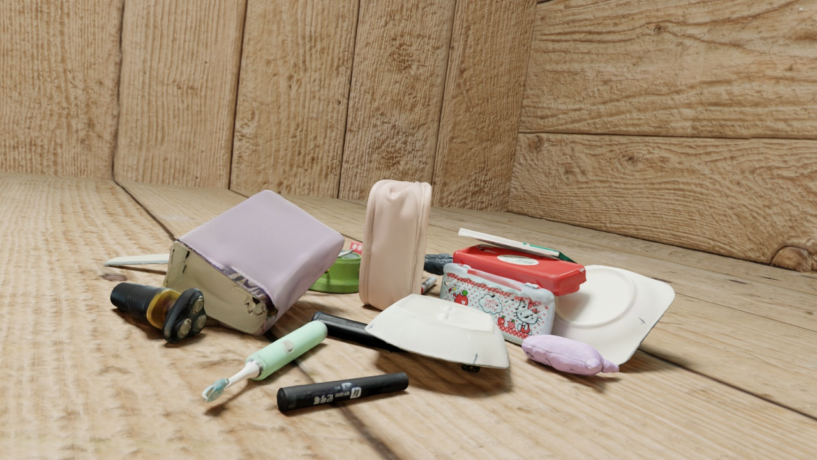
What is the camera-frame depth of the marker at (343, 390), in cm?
53.1
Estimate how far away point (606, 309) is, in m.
0.770
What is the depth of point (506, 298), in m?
0.779
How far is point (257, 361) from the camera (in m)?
0.562
